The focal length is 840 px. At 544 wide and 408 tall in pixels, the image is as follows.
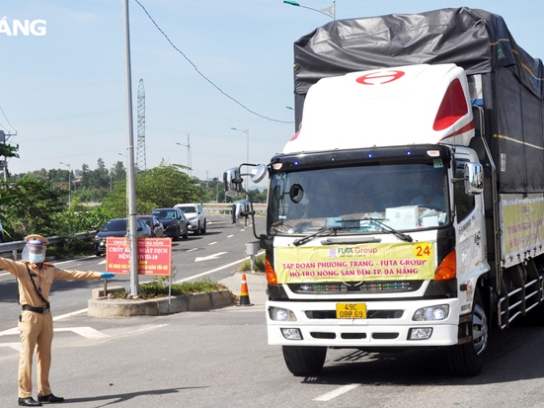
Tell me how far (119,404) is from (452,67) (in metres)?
5.31

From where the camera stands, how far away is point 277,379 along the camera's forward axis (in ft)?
30.9

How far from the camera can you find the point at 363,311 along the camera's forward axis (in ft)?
28.0

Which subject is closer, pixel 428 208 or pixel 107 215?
pixel 428 208

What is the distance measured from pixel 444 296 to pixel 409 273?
0.43m

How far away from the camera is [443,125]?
9.19 metres

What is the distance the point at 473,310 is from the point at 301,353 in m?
1.93

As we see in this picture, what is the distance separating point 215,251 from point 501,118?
24.5m

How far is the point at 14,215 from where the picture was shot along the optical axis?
123ft

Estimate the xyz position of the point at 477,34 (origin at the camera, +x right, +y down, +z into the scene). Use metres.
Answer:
(2.50, -2.07, 10.28)

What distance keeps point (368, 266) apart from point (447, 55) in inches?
130

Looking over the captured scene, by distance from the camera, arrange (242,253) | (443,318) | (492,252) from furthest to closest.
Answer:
(242,253), (492,252), (443,318)

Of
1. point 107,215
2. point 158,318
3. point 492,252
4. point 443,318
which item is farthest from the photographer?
point 107,215

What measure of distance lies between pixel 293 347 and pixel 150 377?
1.79 metres

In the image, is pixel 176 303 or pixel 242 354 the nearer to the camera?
pixel 242 354

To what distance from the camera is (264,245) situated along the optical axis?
30.1 ft

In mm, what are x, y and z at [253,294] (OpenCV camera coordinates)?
(-467, 2259, 20918)

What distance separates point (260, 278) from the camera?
24107 mm

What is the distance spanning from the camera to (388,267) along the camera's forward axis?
27.8 feet

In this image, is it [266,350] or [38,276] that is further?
[266,350]

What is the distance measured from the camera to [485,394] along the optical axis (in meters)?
8.28

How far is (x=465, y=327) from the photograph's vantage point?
881 cm

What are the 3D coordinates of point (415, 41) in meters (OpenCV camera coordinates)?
(1.81, -2.05, 10.66)
